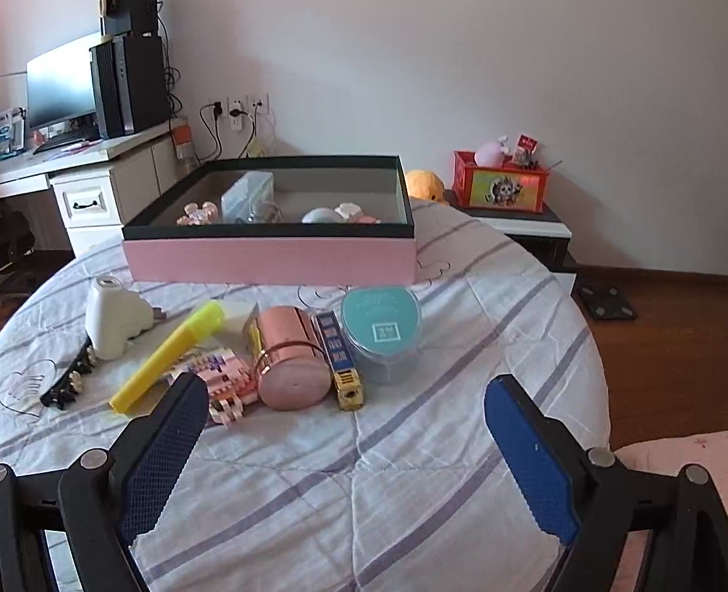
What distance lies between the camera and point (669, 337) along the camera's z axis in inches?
51.41

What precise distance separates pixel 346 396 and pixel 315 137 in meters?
1.373

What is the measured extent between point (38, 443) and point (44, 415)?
2.5 cm

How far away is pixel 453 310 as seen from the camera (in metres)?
0.305

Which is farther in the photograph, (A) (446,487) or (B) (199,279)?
(B) (199,279)

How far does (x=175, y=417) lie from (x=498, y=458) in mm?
171

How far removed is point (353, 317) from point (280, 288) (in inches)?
4.31

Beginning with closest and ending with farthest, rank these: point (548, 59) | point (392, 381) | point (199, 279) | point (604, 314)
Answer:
point (392, 381)
point (199, 279)
point (548, 59)
point (604, 314)

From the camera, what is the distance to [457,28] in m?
1.149

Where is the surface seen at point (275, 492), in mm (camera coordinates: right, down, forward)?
(-43, 100, 175)

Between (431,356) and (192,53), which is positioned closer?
(431,356)

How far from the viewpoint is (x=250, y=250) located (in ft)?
1.063

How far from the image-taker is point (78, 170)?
95.7 centimetres

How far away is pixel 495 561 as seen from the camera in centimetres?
14.2

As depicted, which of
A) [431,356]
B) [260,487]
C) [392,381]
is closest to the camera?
[260,487]

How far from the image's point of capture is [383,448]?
201mm

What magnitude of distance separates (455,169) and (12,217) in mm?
1995

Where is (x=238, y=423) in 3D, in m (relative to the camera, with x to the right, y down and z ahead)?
(-0.073, 0.076, 0.212)

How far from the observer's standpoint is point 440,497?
0.173m

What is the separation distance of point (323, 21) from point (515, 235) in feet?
3.361

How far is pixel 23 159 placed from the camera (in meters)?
1.141

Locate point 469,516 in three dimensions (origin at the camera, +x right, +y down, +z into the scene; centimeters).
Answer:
(5.3, 10.8, 16.3)

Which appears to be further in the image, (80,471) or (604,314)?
(604,314)
